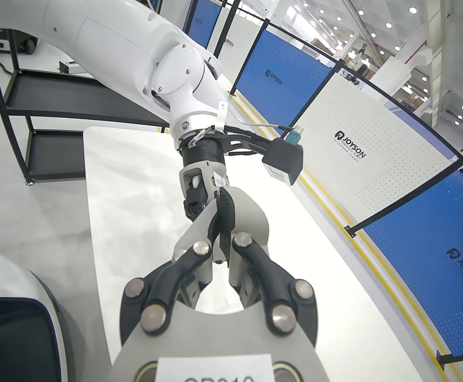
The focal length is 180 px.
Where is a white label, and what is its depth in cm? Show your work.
Location: (240, 368)
Edges: (157, 368), (272, 368)
Size in the image = 272 - 157 = 115 px
Actual size ≈ 3.2 cm
Distance = focal length × actual size / size in the image = 180 × 3.2 / 115 = 5.0 cm
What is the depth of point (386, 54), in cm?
370.2
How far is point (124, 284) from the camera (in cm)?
24.5
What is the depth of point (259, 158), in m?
0.663
